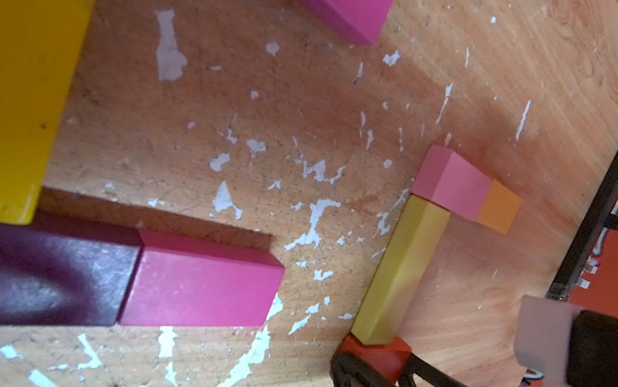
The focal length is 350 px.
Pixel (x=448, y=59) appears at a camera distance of 7.5 inches.
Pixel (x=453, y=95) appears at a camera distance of 8.0 inches.
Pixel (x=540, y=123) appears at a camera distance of 11.1 inches.
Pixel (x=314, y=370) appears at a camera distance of 8.2 inches.
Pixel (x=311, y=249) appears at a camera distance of 6.9 inches.
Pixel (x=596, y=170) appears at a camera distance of 16.1 inches.
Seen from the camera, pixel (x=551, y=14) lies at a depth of 9.4 inches.
